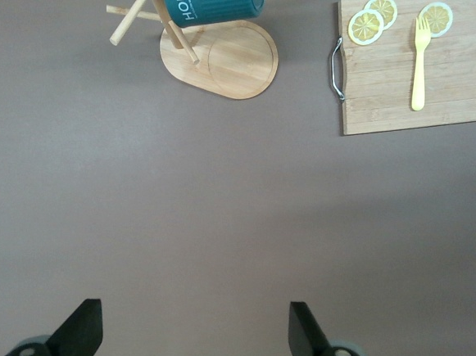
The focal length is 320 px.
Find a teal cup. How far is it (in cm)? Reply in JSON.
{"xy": [187, 12], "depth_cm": 35.4}
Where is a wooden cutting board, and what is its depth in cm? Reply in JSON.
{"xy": [378, 69], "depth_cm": 57.2}
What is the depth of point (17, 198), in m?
0.630
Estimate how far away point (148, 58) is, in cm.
58.8
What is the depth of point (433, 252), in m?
0.643
